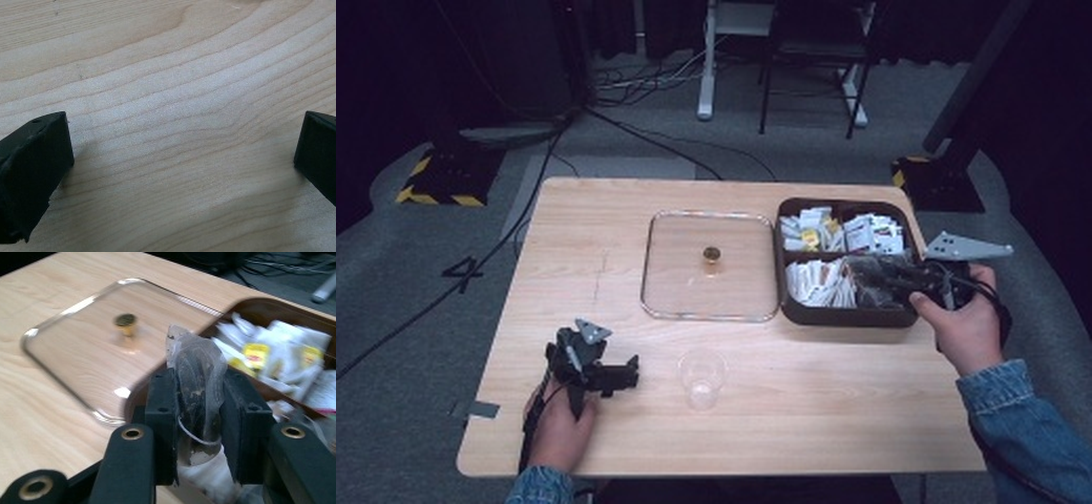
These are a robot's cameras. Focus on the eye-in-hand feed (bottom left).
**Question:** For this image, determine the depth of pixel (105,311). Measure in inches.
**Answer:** ~17.7 inches

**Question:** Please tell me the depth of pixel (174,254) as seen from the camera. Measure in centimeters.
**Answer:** ~165.3 centimeters

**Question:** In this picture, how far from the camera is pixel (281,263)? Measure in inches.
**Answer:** ~73.2 inches

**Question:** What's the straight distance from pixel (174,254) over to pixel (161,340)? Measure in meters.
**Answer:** ~1.456 meters

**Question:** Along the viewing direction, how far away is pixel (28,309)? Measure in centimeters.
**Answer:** ~46.7 centimeters

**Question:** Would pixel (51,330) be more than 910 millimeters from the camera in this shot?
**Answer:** no

